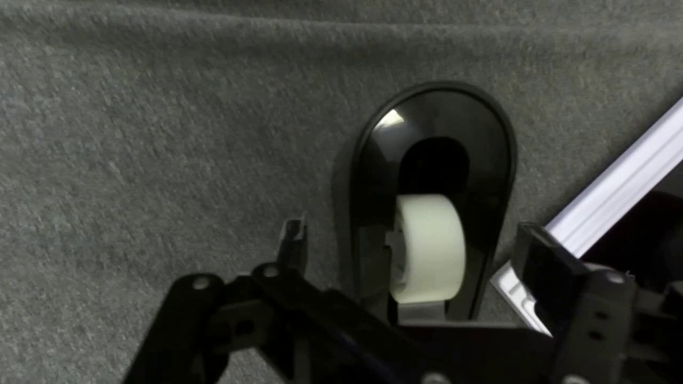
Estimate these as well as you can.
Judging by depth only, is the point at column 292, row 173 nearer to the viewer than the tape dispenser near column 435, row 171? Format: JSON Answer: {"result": false}
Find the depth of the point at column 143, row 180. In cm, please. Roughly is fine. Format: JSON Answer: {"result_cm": 18}
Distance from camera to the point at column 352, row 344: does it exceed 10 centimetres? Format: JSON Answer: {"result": false}
